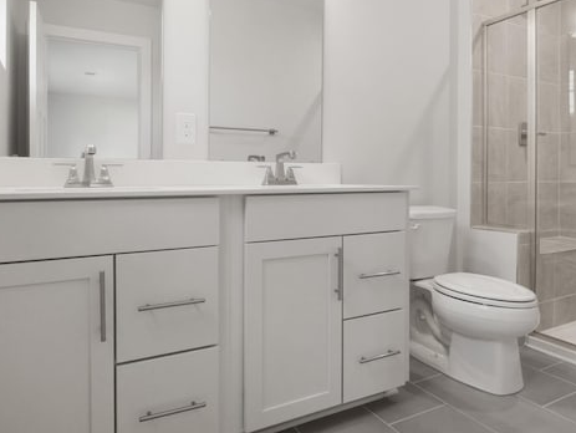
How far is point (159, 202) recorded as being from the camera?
3.88 feet

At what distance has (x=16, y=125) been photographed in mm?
1516

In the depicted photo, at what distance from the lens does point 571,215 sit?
2.37m

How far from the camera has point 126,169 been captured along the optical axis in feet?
5.31

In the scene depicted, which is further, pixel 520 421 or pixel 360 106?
pixel 360 106

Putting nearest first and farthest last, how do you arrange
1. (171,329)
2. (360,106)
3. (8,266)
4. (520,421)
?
1. (8,266)
2. (171,329)
3. (520,421)
4. (360,106)

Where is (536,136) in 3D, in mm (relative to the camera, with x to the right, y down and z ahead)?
(1432, -463, 2292)

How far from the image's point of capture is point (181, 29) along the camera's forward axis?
1688 mm

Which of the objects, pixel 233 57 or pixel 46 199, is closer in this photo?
pixel 46 199

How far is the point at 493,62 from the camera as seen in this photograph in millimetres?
2344

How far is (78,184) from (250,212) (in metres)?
0.67

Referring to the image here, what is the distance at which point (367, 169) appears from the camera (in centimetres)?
218

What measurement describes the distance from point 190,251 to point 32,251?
39cm

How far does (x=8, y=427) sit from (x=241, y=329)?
0.61m

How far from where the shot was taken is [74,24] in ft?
5.10

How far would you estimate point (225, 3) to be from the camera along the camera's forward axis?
1763 millimetres

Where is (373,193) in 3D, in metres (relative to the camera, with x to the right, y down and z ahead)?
(0.32, -0.09, 1.54)

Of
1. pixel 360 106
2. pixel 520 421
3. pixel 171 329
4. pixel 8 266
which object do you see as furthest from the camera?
pixel 360 106

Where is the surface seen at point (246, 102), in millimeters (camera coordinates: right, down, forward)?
(-185, -521, 1851)

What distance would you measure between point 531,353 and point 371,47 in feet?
5.92

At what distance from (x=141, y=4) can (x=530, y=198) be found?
223 cm

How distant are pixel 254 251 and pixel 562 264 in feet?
6.39

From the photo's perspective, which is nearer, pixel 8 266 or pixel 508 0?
pixel 8 266
